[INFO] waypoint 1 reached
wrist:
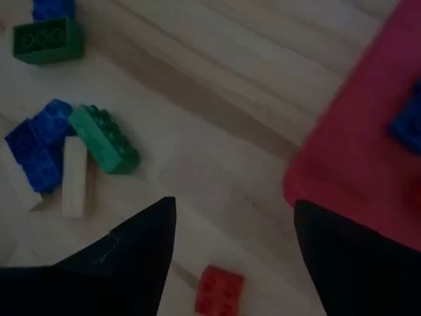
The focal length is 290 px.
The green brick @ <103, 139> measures 1.3 inches across.
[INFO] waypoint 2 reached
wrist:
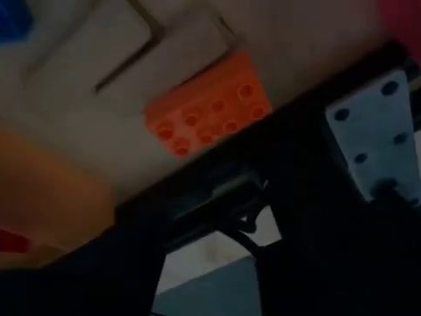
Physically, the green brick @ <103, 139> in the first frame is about 2.8 inches in length.
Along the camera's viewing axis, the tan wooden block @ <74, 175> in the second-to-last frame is 10.2 inches out.
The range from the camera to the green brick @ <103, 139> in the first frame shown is 9.2 inches.
